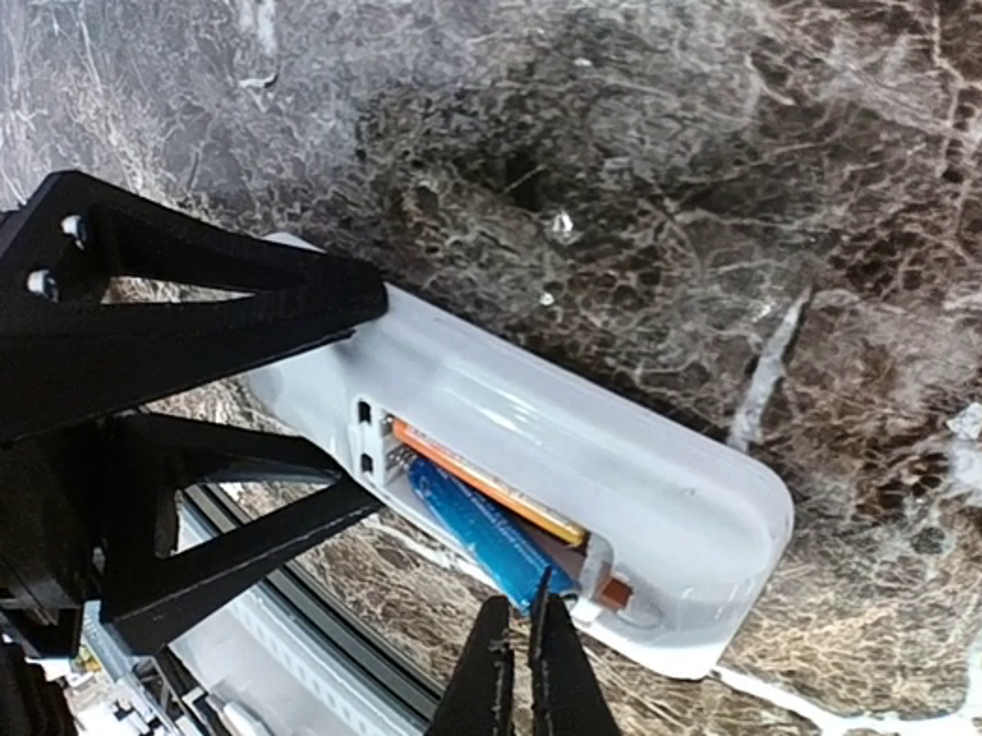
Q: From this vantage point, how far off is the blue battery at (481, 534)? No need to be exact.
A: About 4 inches
